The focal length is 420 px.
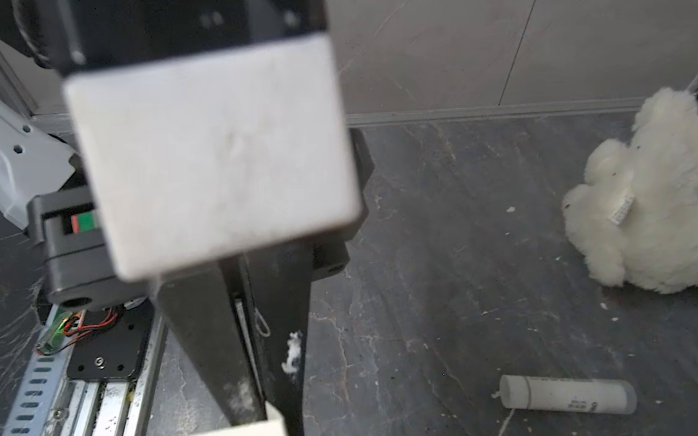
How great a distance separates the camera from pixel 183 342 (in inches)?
4.32

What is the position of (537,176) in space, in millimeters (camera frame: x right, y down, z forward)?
(220, -44, 533)

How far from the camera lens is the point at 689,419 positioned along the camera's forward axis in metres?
0.365

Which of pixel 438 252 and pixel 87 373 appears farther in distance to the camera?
pixel 438 252

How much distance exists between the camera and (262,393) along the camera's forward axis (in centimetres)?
11.8

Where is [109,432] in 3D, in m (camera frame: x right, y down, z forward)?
(-0.217, 0.182, 0.340)

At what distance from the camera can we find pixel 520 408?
36.5cm

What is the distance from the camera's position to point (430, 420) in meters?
0.356

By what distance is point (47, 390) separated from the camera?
0.359 m

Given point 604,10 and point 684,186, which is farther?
point 604,10

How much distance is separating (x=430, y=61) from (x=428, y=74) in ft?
0.061

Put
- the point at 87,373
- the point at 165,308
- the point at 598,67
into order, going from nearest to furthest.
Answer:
the point at 165,308
the point at 87,373
the point at 598,67

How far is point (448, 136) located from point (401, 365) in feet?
1.000

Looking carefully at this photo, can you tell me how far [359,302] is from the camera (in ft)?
1.394

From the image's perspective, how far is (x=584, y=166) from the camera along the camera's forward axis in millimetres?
542

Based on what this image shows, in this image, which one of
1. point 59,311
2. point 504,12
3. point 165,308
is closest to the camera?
point 165,308

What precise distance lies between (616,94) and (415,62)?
31.0cm

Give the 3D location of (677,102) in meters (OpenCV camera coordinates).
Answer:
(0.288, -0.093, 0.419)

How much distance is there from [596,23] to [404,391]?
52.1 centimetres

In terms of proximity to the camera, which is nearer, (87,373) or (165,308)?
(165,308)

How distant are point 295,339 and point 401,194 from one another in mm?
407

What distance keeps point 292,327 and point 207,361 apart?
25mm

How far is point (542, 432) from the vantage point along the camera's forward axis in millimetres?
354
